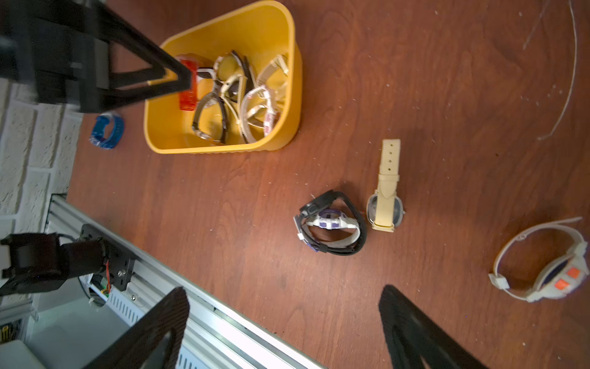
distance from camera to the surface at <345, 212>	24.3 centimeters.
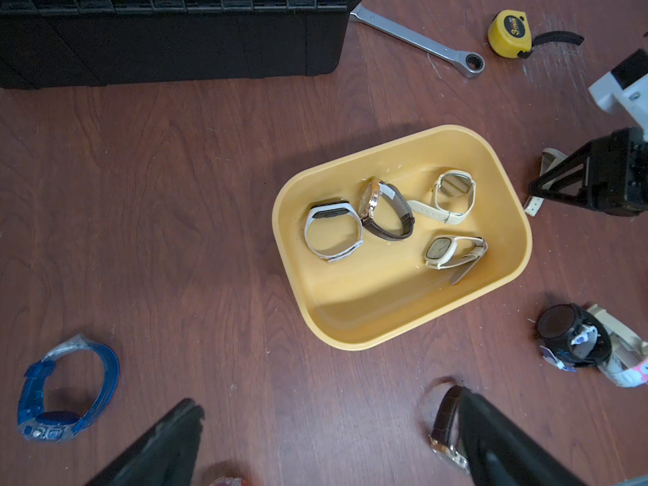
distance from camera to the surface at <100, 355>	25.9 centimeters.
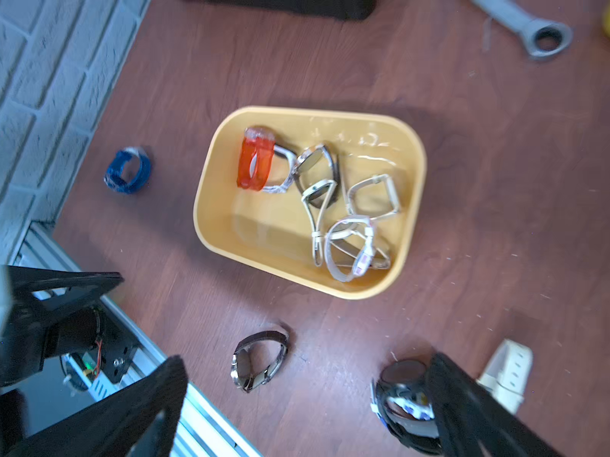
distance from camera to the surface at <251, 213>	35.1 centimeters.
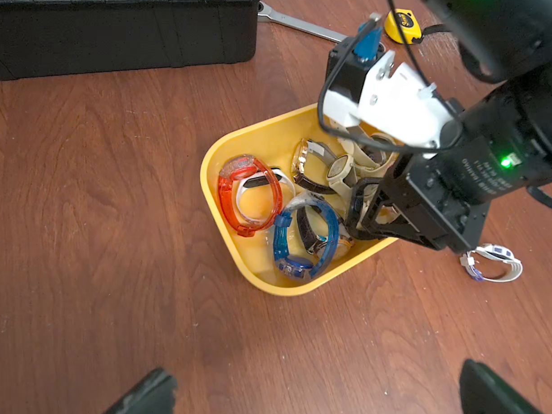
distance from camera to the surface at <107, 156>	36.6 centimeters.
